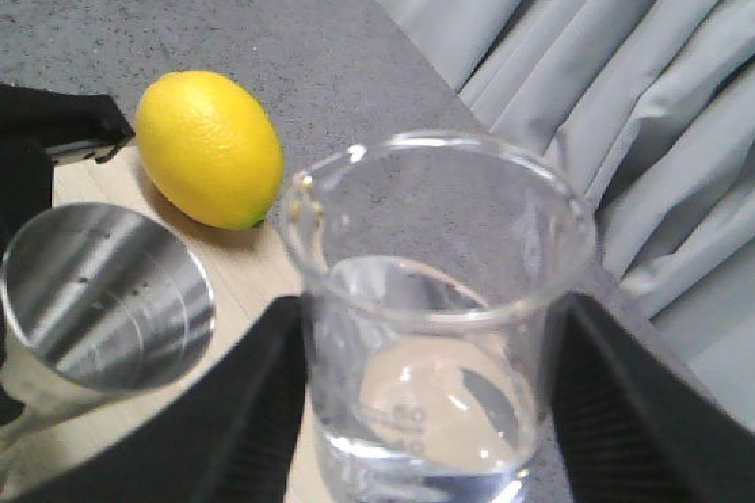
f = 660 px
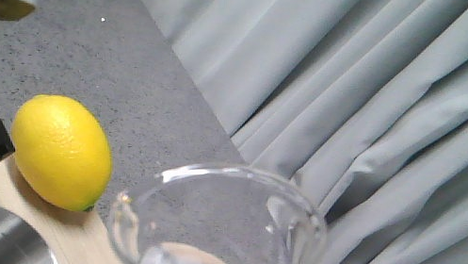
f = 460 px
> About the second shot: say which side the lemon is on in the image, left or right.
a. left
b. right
a.
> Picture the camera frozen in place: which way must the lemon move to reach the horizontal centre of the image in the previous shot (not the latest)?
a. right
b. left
a.
